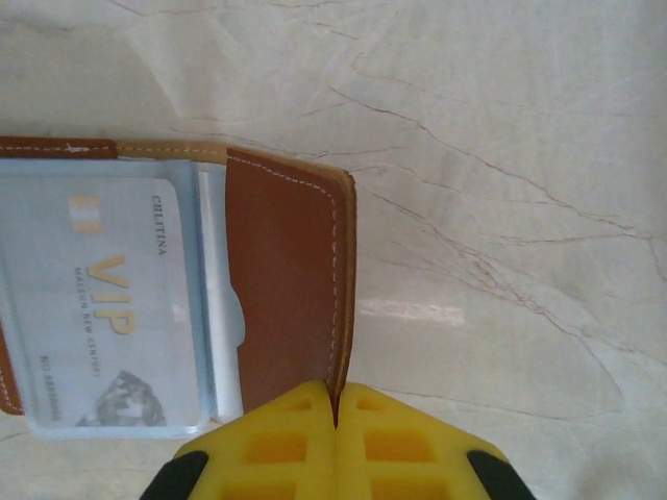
Operator: Could you estimate how far the credit card is from the gripper's fingertips in each direction? Please give signed x, y, z in centimeters, where the axes are x right, y down, z forward.
Robot: (-7.6, -2.6, 3.8)
